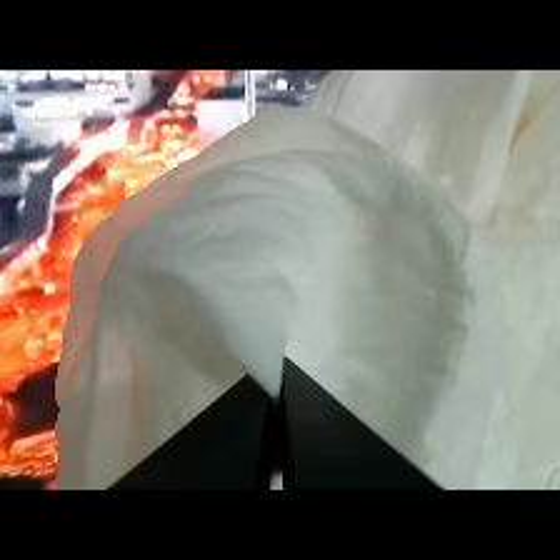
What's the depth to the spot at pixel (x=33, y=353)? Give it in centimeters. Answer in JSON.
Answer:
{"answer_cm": 21.9}
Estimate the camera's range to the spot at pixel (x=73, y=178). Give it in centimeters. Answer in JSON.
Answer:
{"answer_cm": 20.7}
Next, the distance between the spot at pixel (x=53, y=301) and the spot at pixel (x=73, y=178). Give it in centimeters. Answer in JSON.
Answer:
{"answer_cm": 4.5}
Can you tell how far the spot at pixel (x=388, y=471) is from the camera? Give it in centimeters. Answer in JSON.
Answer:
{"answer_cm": 11.3}
